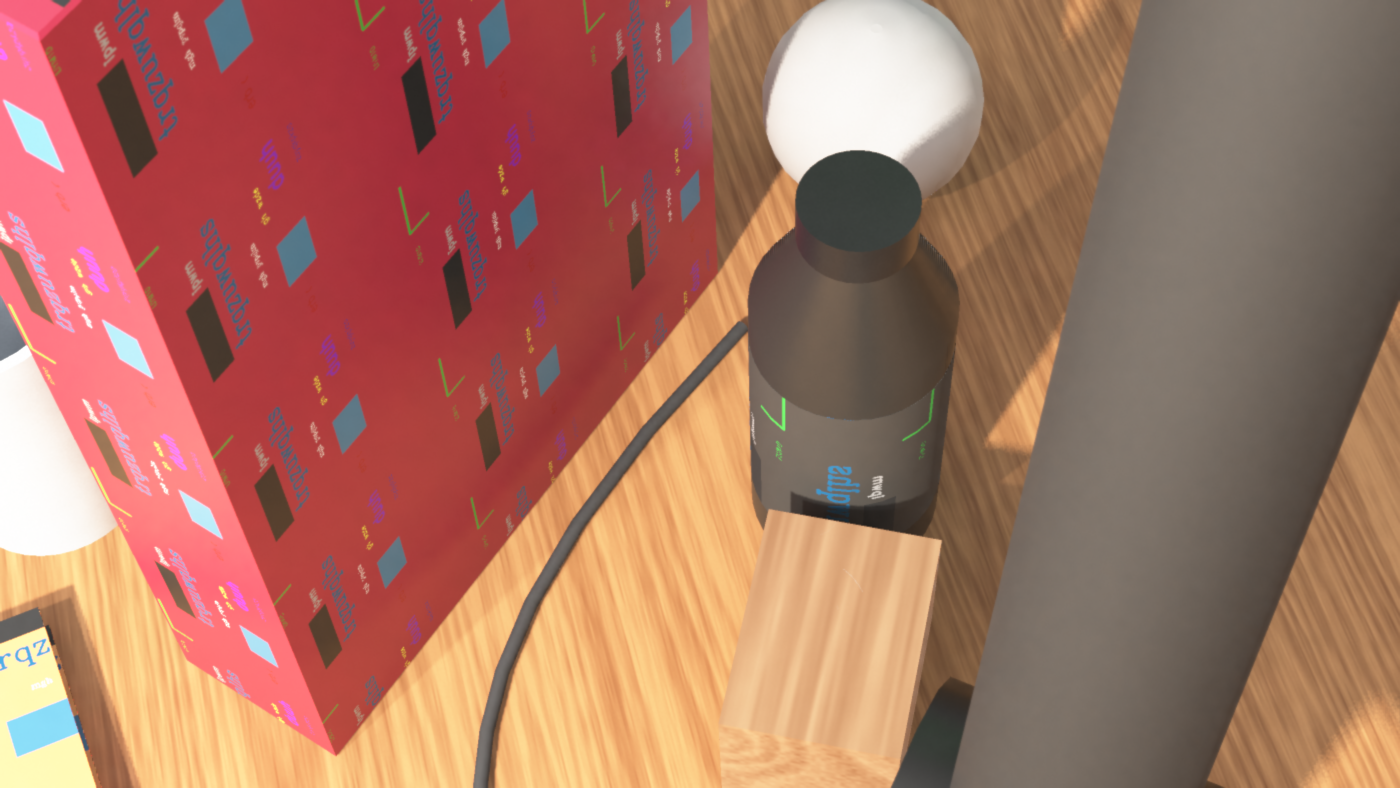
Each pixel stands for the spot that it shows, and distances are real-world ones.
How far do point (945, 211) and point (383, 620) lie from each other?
225mm

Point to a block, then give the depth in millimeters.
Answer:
[828, 656], 587 millimeters

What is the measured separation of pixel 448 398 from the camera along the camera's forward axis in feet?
1.899

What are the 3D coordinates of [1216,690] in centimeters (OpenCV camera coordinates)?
(8.4, 4.8, 37.6)

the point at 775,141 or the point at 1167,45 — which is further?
the point at 775,141

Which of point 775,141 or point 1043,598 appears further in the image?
point 775,141

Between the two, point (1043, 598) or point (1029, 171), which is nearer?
point (1043, 598)

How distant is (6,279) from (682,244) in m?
0.236

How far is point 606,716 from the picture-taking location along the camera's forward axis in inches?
24.85

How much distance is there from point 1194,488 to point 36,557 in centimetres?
42.2

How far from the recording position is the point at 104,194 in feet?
1.347

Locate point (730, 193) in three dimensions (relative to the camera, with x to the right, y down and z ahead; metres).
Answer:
(0.010, -0.063, 0.723)

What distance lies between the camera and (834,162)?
1.815 ft

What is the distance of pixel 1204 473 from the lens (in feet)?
1.082

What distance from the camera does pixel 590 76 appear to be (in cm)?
56.1

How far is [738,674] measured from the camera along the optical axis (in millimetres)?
586

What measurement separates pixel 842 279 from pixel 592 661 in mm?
150

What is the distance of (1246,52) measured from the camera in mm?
277
